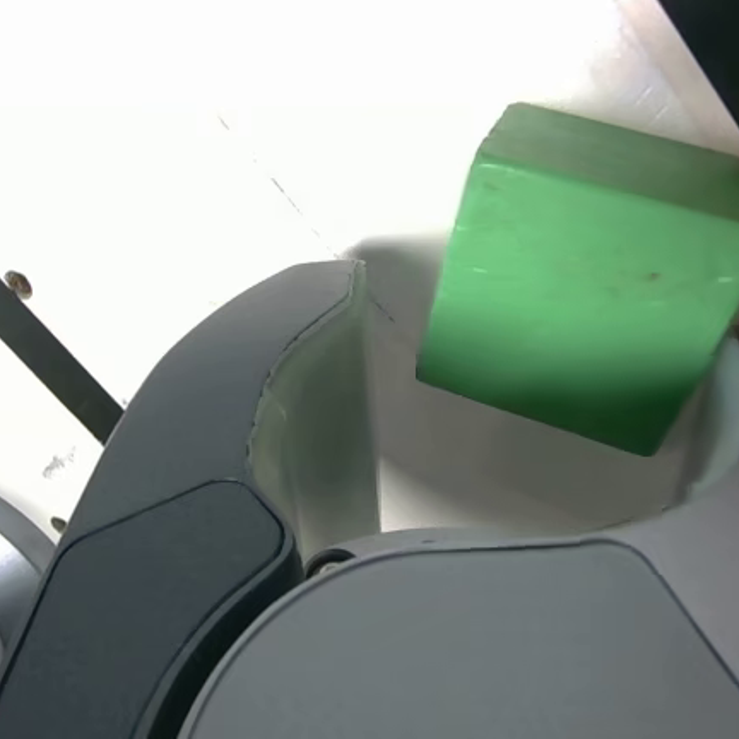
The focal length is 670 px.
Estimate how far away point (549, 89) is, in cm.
12.1
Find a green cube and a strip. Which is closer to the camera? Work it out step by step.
Green cube: pixel (592, 293), depth ≈ 9.6 cm
Strip: pixel (45, 354), depth ≈ 20.2 cm
Comparison: 9.6 < 20.2
Closer: green cube
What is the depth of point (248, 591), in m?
0.063
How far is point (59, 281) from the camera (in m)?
0.186
